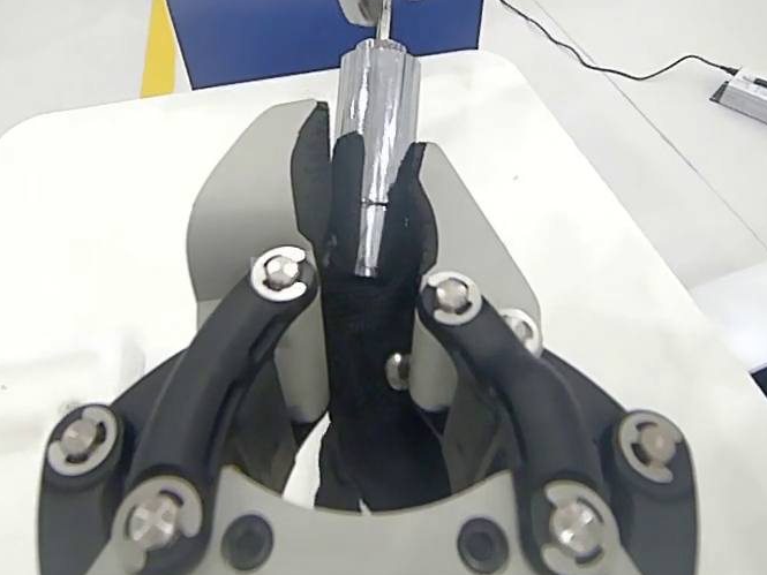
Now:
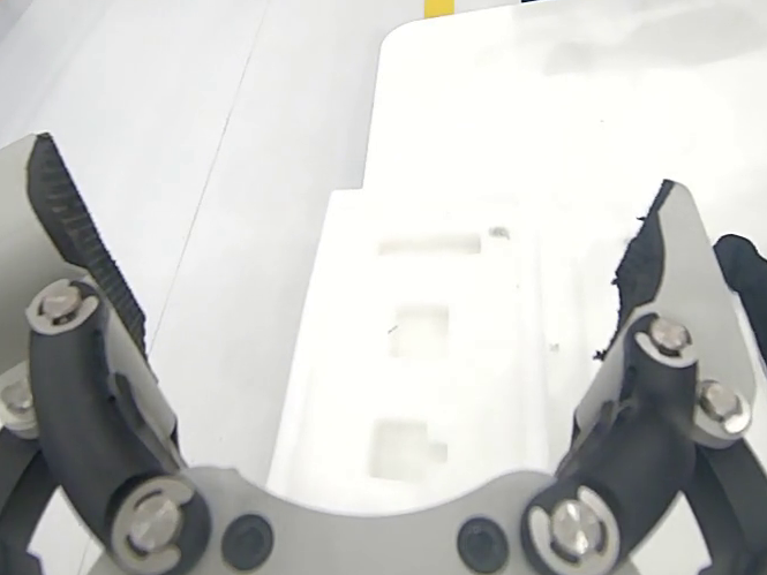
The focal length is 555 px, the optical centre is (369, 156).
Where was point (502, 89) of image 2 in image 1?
[134, 196]
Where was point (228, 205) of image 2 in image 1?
out of view
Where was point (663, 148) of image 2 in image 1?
hidden
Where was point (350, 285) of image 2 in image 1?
out of view
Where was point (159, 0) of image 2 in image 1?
out of view
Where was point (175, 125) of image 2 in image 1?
out of view
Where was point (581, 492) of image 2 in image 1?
on the gripper
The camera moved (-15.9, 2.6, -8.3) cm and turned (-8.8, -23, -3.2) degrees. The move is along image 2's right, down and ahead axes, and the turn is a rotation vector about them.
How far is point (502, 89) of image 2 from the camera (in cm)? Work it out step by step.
Same point in image 1: (134, 196)
Lens distortion: small
Corrected for the turn = (134, 196) rotated by (8.8, 23, 3.2) degrees = (370, 104)
Parallax in x = 370 - 502 = -132 px
Pixels from centre = 370 - 369 = 1 px
Depth = (focal length * move right - pixels from centre * move ahead) / parallax = (555 * (-15.9) - 1 * (-8.3)) / (-132) = (-8824.5 - (-8.3)) / (-132) = -8816.2 / (-132) = 66.8 cm
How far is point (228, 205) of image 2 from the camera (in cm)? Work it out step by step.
Same point in image 1: out of view, so can't triangulate
Estimated depth ~ 147.2 cm
